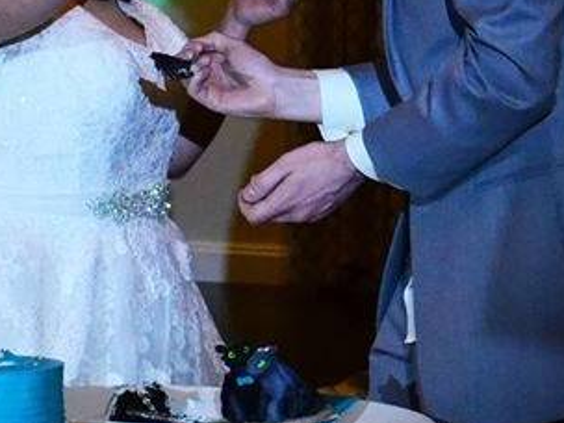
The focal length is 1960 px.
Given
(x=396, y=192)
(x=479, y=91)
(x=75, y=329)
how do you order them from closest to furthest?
(x=479, y=91)
(x=75, y=329)
(x=396, y=192)

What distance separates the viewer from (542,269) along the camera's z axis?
2.04 metres

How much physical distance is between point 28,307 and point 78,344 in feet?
0.31

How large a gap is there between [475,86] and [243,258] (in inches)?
251

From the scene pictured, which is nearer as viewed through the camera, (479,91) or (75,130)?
(479,91)

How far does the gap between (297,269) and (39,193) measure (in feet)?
17.5

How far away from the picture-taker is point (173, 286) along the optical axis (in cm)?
293

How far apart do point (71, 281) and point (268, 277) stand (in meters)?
5.46

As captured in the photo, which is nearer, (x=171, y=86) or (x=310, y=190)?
(x=310, y=190)

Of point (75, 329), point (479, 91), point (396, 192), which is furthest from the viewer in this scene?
point (396, 192)

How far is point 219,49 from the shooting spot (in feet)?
7.41

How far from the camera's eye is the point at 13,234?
9.28ft

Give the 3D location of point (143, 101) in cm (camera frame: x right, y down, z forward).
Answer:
(-20, -16, 288)

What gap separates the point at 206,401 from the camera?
7.09ft

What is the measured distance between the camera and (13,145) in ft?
9.23

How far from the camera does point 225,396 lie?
6.69 feet

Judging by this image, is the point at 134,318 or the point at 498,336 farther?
the point at 134,318

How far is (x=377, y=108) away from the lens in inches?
86.5

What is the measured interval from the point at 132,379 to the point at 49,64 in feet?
1.53

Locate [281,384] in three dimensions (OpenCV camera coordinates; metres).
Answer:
(0.00, 0.18, 2.04)

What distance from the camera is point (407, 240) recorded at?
2233 millimetres

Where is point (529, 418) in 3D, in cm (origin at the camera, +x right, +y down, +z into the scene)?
(26, 21, 204)

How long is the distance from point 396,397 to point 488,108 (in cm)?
46
